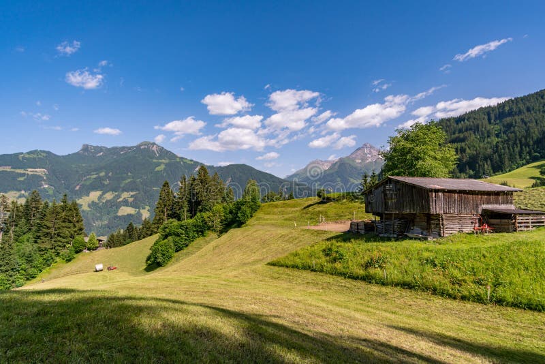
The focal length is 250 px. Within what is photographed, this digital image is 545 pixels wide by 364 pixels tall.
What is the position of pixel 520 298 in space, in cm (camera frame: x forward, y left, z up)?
(1725, -1710, -805)

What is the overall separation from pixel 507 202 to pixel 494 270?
70.2 feet

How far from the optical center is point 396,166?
54344 mm

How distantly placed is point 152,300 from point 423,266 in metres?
22.8

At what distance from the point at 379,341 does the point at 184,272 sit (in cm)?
3367

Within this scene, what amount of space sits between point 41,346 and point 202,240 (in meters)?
65.5

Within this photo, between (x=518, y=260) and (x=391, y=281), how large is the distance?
31.9 feet

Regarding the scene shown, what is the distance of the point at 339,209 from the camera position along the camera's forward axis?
223 feet

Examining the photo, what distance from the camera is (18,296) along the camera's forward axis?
9508mm

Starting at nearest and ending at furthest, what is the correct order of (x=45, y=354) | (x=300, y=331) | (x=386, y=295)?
(x=45, y=354) < (x=300, y=331) < (x=386, y=295)

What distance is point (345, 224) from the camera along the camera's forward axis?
51750 mm

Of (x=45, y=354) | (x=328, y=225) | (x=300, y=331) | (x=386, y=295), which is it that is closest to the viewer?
(x=45, y=354)

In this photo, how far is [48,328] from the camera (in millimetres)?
6758

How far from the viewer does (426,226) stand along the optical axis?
107 ft

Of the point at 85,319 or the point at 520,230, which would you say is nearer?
the point at 85,319

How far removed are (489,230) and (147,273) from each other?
64.2 m

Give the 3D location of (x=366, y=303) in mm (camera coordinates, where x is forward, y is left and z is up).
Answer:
(19312, -7275, -9377)

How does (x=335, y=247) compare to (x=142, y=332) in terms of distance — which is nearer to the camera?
(x=142, y=332)

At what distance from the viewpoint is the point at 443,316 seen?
16625 millimetres

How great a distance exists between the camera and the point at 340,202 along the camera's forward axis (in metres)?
75.9

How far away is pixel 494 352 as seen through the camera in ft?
37.9

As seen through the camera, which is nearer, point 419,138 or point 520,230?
point 520,230

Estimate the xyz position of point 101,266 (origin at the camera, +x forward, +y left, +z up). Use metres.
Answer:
(63.06, 43.14, -21.18)
